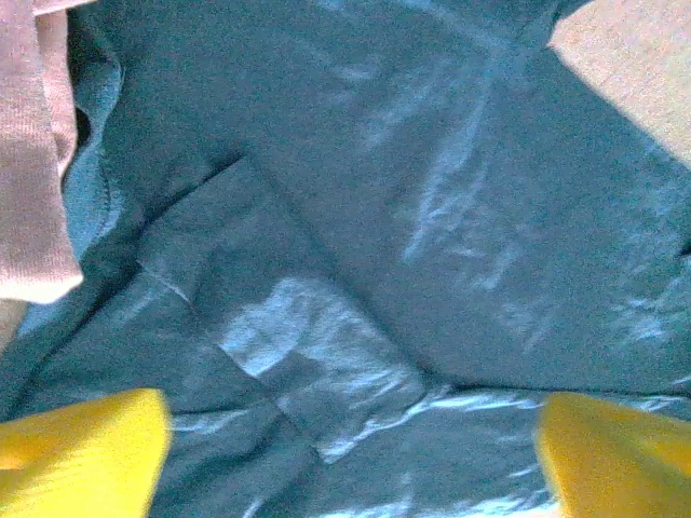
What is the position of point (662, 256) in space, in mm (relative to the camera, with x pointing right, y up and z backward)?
(295, 2, -387)

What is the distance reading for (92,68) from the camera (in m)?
0.152

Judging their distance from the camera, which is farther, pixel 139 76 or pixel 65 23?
pixel 139 76

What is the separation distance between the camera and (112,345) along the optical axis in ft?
0.628

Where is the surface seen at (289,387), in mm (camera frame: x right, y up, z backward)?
(-32, -74, -239)

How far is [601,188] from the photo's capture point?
0.328 m

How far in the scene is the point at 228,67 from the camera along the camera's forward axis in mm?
191

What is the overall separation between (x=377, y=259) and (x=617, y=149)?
22.8 centimetres

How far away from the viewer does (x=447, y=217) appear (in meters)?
0.265

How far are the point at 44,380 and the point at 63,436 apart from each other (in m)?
0.140

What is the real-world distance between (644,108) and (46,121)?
397 mm

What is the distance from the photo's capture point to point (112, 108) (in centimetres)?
17.2

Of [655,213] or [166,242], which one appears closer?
[166,242]

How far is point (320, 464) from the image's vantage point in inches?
10.15

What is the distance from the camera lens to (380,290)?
25.3cm

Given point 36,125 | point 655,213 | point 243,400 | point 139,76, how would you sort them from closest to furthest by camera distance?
1. point 36,125
2. point 139,76
3. point 243,400
4. point 655,213

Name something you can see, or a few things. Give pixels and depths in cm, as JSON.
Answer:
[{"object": "pale pink t-shirt", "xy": [34, 162], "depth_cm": 10.9}]

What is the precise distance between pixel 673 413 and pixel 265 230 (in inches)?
19.59
